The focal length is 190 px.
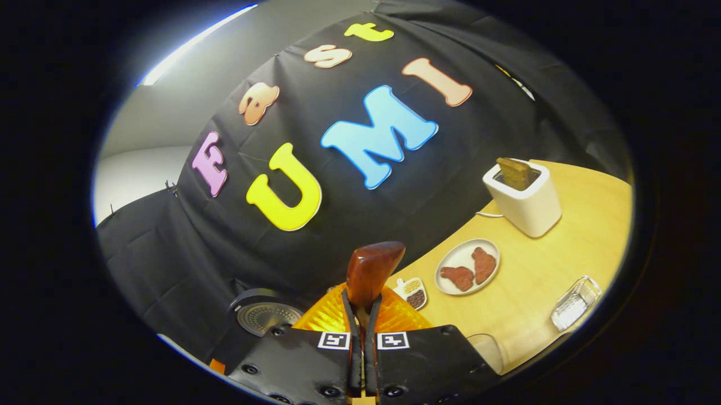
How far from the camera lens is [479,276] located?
0.397 m

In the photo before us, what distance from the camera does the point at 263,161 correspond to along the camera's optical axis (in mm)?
664

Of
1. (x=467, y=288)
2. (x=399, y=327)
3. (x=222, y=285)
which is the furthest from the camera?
(x=222, y=285)

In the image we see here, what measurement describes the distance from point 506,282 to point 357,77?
95.0 cm

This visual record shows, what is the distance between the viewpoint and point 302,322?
77 millimetres

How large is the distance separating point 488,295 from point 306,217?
69.5 cm

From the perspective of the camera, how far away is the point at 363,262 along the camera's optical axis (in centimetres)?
9.3

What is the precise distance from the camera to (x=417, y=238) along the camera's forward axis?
704mm

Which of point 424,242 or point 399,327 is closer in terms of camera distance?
point 399,327

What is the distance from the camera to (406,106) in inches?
22.90

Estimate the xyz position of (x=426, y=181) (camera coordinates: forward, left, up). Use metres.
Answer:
(0.647, -0.240, 0.104)

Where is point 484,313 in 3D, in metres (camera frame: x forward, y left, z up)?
(0.284, -0.296, -0.296)

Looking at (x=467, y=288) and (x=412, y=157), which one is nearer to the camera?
(x=467, y=288)

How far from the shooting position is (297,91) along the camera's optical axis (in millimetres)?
591

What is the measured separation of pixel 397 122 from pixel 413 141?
4.03 inches

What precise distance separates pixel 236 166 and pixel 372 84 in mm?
724

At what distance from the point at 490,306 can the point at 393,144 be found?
0.661 meters

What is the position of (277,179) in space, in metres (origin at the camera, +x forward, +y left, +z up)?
(0.679, 0.348, 0.127)

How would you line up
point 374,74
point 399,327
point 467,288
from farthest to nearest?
point 374,74 > point 467,288 > point 399,327

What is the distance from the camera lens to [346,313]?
3.50 inches

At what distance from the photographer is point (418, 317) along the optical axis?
82 mm
